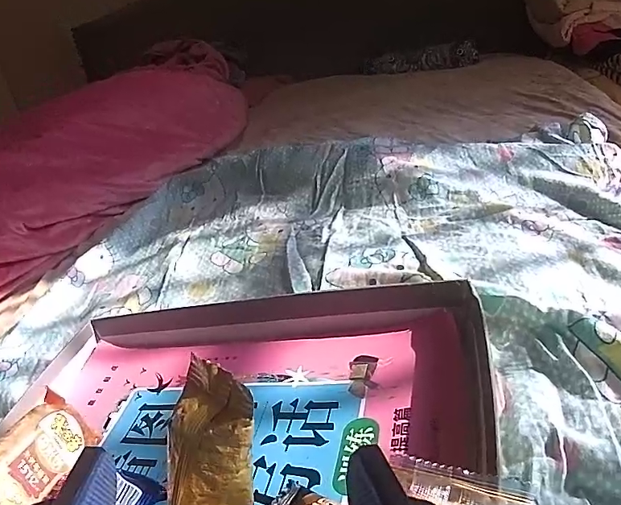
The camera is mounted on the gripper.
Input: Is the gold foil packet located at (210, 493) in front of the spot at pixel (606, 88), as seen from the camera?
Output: yes
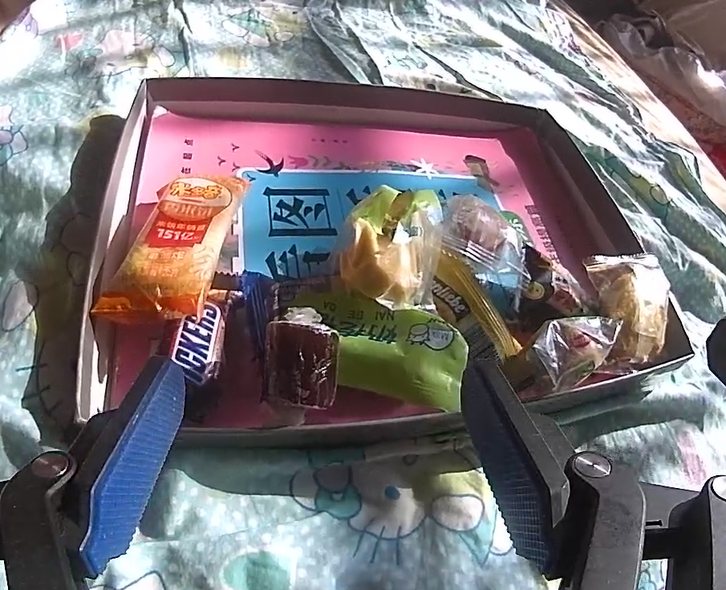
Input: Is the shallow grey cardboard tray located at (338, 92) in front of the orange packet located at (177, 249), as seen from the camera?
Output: no
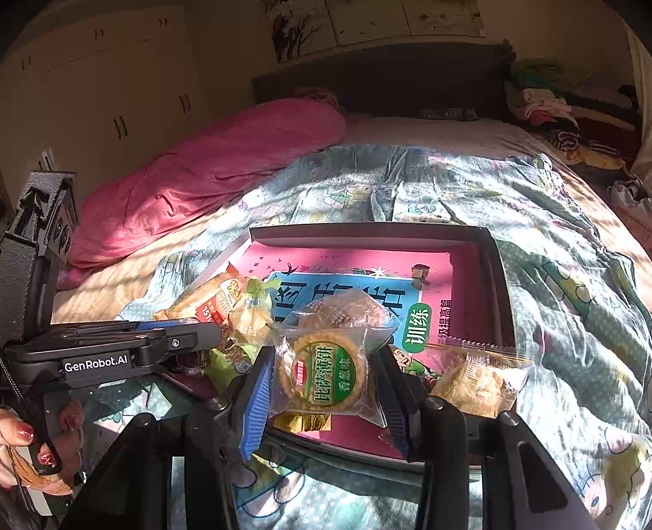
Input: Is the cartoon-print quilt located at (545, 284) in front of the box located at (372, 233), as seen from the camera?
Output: yes
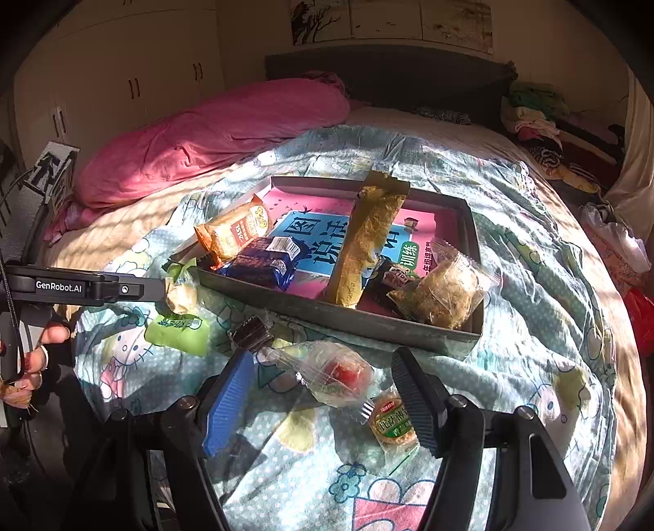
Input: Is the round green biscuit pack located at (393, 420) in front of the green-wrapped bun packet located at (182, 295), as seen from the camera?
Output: yes
